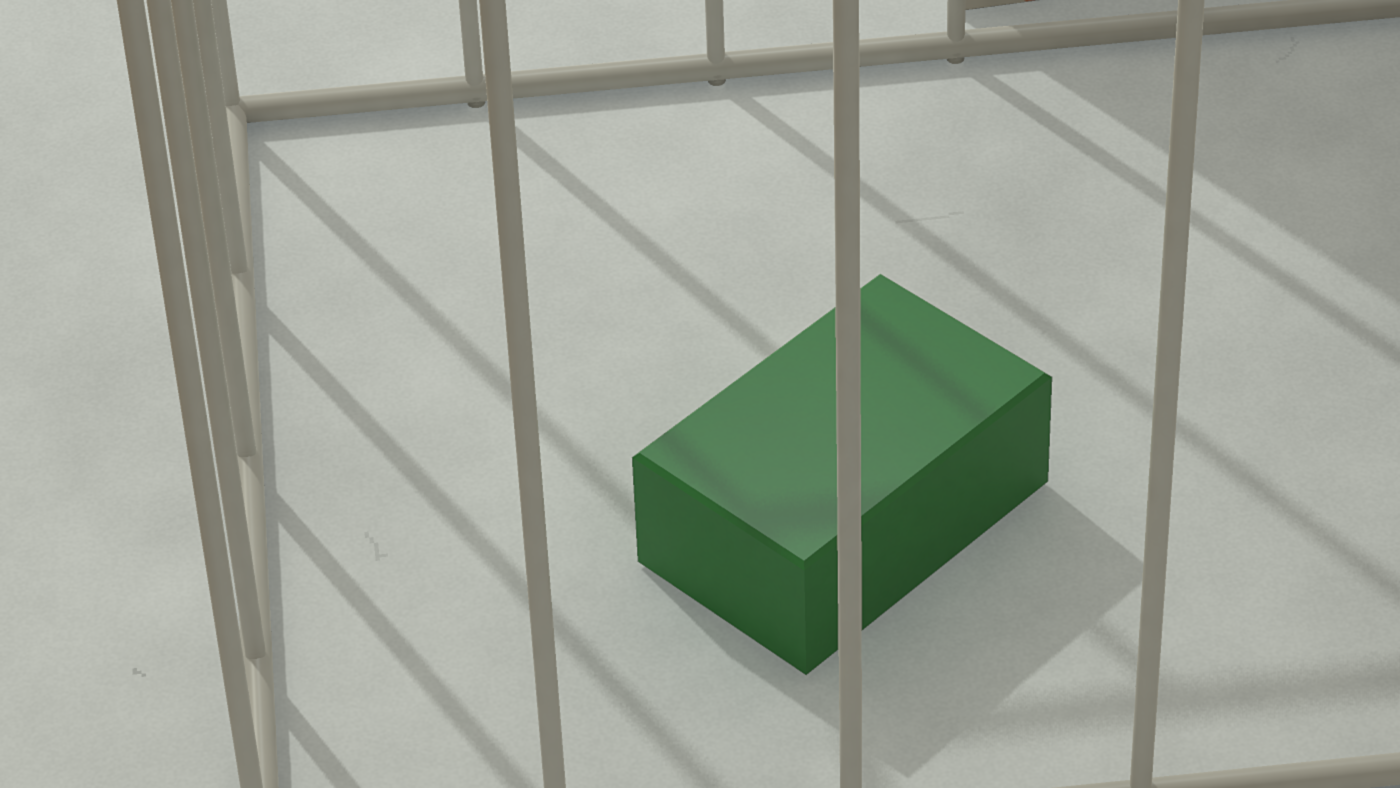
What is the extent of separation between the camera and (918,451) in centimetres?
68.2

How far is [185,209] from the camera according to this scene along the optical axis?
2.017 feet

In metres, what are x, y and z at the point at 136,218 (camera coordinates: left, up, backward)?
(0.103, 0.032, -0.770)

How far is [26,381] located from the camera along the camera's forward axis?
73.9 centimetres

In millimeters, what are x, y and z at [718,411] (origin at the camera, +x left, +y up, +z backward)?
(-3, -3, -690)

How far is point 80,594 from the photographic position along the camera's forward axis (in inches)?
27.59

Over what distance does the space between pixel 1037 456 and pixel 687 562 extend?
0.063 metres

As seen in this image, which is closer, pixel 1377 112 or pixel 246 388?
pixel 246 388

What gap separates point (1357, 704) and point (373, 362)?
0.184 m

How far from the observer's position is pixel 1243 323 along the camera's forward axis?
2.430ft

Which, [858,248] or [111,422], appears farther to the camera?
[111,422]

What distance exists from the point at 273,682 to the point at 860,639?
0.355 feet

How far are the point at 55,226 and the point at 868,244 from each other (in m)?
0.148

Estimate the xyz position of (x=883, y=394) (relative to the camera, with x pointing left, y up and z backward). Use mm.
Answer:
(-30, 0, -692)

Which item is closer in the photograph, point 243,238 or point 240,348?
point 240,348

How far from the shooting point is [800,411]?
2.263ft

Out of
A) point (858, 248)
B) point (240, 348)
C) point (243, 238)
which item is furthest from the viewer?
point (243, 238)

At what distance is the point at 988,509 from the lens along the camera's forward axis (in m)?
0.701

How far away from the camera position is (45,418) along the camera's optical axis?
732 millimetres

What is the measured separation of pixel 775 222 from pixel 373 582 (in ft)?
0.367

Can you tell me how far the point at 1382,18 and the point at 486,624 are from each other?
0.224 m

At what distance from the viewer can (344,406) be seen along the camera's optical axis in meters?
0.732

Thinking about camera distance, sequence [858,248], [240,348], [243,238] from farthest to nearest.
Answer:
[243,238] → [240,348] → [858,248]
